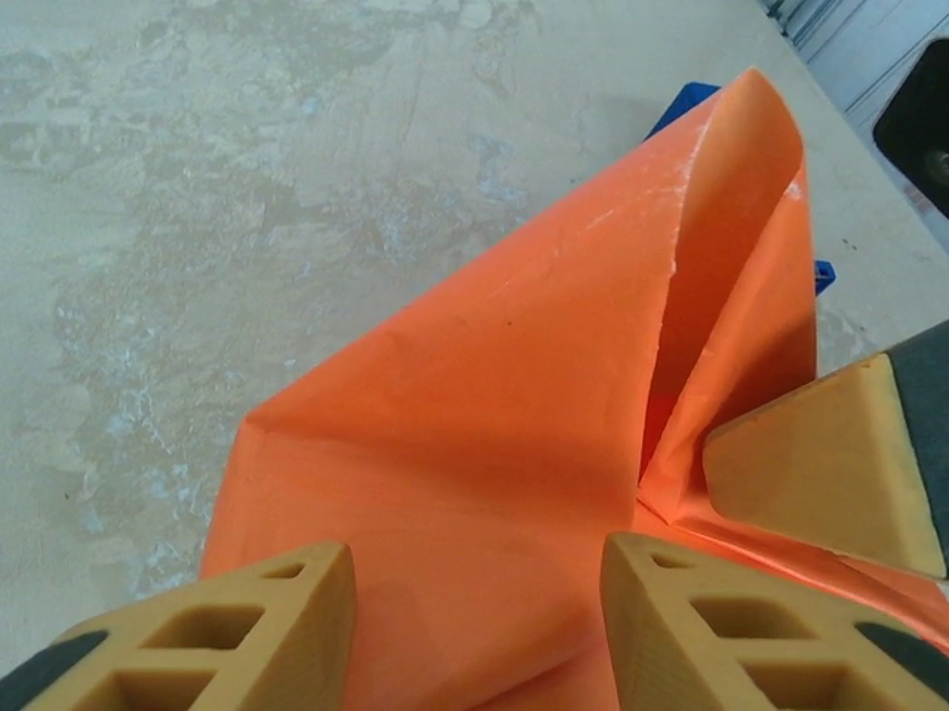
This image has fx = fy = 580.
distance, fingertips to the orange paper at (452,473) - 0.02 m
